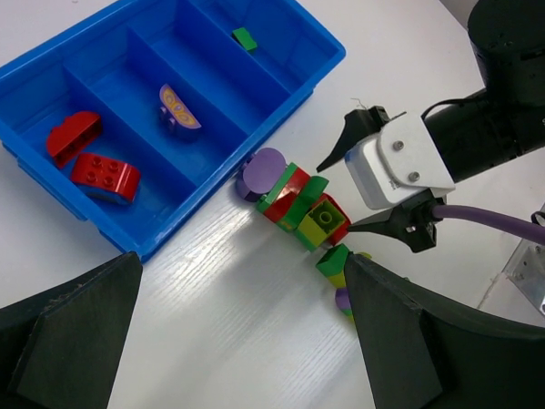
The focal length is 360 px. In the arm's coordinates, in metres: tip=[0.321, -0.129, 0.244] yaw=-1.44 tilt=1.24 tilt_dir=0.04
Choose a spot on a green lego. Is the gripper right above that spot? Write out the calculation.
Green lego: at (240, 35)
Spot straight below the gripper: (188, 315)
Gap right in the image ≈ 0.040 m
Gap up in the image ≈ 0.341 m
Image right, in the arm's axes = (cos(yaw), sin(yaw)) = (cos(-1.44), sin(-1.44)) = (0.130, -0.991)
Image up, in the arm's axes = (-sin(yaw), cos(yaw)) = (0.991, 0.130)
Move = gap right × image right + gap up × image up = 0.040 × (0.130, -0.991) + 0.341 × (0.991, 0.130) = (0.343, 0.005) m
Goal = tip + move = (0.321, -0.129) + (0.343, 0.005) = (0.664, -0.124) m
Distance to move = √(0.343² + 0.005²) = 0.343 m
Lined up (within 0.02 m)? 0.343 ≥ 0.02, so no
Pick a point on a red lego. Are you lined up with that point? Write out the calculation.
Red lego: at (111, 180)
Spot straight below the gripper: (188, 315)
Gap right in the image ≈ -0.084 m
Gap up in the image ≈ 0.118 m
Image right, in the arm's axes = (cos(yaw), sin(yaw)) = (cos(-1.44), sin(-1.44)) = (0.130, -0.991)
Image up, in the arm's axes = (-sin(yaw), cos(yaw)) = (0.991, 0.130)
Move = gap right × image right + gap up × image up = -0.084 × (0.130, -0.991) + 0.118 × (0.991, 0.130) = (0.106, 0.099) m
Goal = tip + move = (0.321, -0.129) + (0.106, 0.099) = (0.427, -0.030) m
Distance to move = √(0.106² + 0.099²) = 0.145 m
Lined up (within 0.02 m)? 0.145 ≥ 0.02, so no
